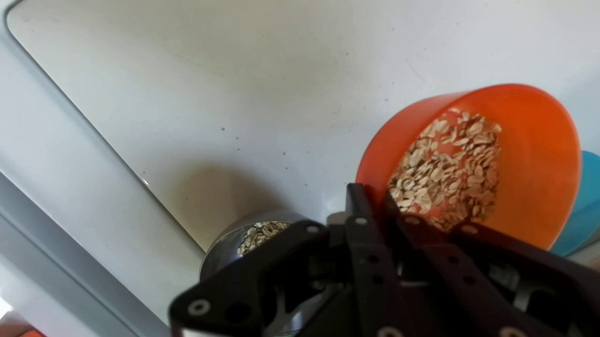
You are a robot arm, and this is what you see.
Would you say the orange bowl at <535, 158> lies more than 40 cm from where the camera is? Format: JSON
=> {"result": false}
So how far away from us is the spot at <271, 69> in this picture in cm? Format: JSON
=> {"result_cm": 28.0}
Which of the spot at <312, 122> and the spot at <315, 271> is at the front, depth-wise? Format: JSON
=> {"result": "spot at <315, 271>"}
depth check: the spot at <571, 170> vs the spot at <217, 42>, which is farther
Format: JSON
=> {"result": "spot at <217, 42>"}
